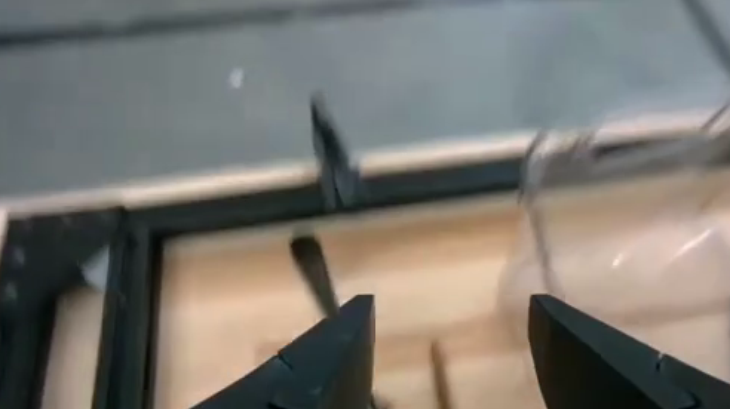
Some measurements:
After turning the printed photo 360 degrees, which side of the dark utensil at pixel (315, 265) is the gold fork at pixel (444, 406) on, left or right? right
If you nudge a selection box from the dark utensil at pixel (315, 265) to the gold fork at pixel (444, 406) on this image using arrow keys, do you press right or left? right
